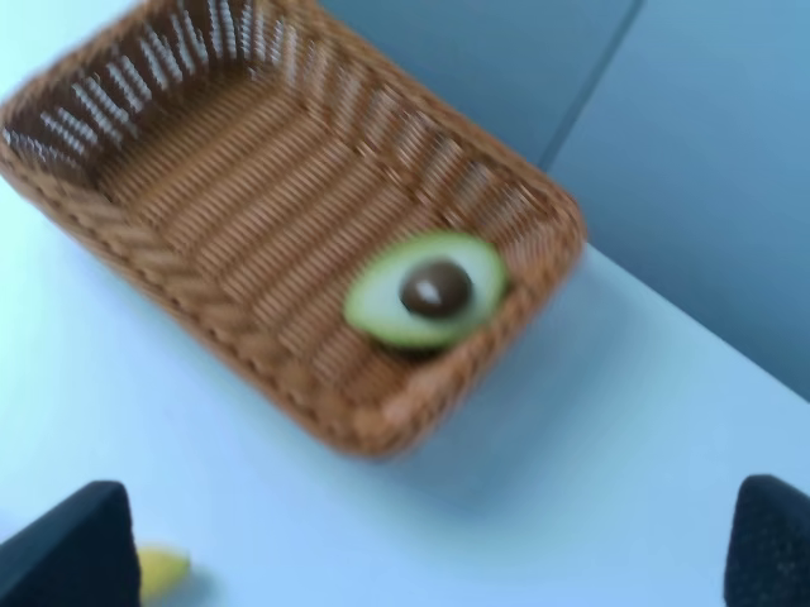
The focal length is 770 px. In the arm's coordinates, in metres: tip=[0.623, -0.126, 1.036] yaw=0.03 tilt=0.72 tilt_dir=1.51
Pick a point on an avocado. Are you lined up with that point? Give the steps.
Avocado: at (429, 290)
Going straight down, the gripper lands at: (348, 543)
Gap right in the picture ≈ 0.038 m
Gap up in the picture ≈ 0.124 m
Picture right, in the arm's axes = (cos(yaw), sin(yaw)) = (cos(0.03), sin(0.03)) = (1.000, 0.030)
Picture up, in the arm's axes = (-sin(yaw), cos(yaw)) = (-0.030, 1.000)
Move = gap right × picture right + gap up × picture up = 0.038 × (1.000, 0.030) + 0.124 × (-0.030, 1.000) = (0.034, 0.125) m
Target = tip + move = (0.623, -0.126) + (0.034, 0.125) = (0.657, -0.001) m
Distance to move = √(0.034² + 0.125²) = 0.130 m
Lined up (within 0.02 m)? 0.130 ≥ 0.02, so no
